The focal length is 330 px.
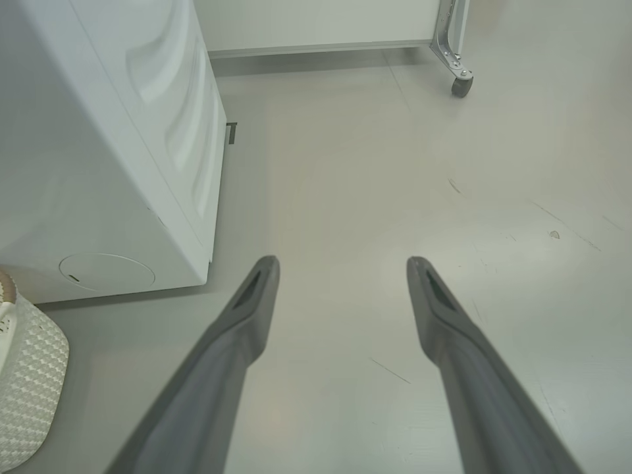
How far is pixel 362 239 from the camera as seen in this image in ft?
1.934

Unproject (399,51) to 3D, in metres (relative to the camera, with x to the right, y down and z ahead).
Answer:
(0.276, -0.616, 1.097)

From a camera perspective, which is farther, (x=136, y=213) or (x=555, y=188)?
(x=555, y=188)

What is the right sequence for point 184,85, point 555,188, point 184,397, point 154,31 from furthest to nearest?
point 555,188 > point 184,85 > point 154,31 > point 184,397

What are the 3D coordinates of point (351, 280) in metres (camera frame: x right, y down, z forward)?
(0.057, 0.072, 0.536)

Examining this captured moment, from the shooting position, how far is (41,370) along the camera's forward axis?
1.266 ft

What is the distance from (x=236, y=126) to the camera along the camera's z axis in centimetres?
84.3

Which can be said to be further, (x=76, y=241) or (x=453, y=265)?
(x=453, y=265)

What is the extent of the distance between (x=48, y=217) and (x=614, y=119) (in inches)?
46.91

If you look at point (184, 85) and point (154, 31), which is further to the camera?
point (184, 85)

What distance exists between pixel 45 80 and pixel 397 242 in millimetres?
499

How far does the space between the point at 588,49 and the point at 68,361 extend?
167.2 centimetres

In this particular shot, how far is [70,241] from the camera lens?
38.1 centimetres

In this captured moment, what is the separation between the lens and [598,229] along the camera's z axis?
0.577 m

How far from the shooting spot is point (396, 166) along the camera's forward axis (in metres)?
0.717

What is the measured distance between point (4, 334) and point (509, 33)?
1.595m

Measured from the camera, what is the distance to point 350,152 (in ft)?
2.478

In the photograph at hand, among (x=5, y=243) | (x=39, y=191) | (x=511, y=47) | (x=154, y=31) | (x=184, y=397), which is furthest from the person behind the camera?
(x=511, y=47)

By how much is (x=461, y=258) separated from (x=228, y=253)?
41.3 centimetres

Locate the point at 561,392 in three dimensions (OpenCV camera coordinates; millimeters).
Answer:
(333, 209, 402)

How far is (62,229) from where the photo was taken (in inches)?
14.34

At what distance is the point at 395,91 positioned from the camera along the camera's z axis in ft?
3.039

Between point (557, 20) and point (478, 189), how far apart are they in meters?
1.178
